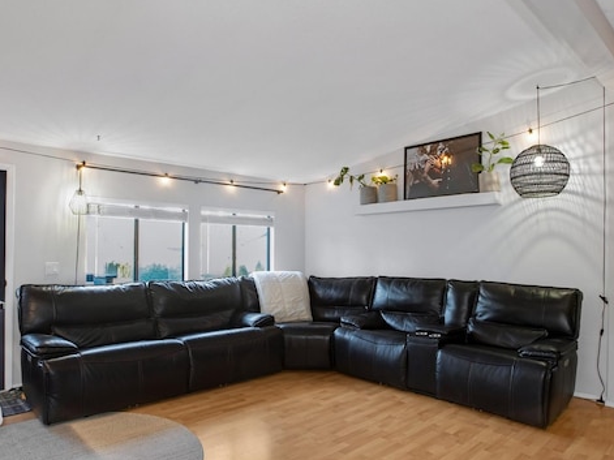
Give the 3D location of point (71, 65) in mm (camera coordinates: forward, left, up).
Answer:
(2699, 1491, 1039)

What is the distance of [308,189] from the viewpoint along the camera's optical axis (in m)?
6.38

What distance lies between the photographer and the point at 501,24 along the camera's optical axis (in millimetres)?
2734

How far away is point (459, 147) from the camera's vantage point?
4.55 metres

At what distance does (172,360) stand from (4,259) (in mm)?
1824

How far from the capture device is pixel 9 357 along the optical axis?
3870mm

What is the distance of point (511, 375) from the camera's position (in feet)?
10.6

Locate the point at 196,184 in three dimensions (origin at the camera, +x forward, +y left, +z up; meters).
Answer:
(5.25, 1.35, 0.56)

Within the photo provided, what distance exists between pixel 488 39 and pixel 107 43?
7.99 feet

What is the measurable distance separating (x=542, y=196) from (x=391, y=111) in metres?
1.49

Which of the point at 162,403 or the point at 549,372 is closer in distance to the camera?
the point at 549,372

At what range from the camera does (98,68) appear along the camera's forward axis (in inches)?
109

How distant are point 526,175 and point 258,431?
280 centimetres

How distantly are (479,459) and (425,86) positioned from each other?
274 cm

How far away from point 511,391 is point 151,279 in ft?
12.4

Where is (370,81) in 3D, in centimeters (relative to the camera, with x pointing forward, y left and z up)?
(339, -50, 117)

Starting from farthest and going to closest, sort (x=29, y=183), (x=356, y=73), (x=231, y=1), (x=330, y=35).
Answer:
(x=29, y=183)
(x=356, y=73)
(x=330, y=35)
(x=231, y=1)

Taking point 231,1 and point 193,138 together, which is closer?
point 231,1

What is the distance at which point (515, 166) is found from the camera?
3.56 m

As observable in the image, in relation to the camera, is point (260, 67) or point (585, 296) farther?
point (585, 296)

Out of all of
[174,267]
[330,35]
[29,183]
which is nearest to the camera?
[330,35]

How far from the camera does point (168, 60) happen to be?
2775 mm

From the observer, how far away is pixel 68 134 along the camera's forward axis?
12.7 ft
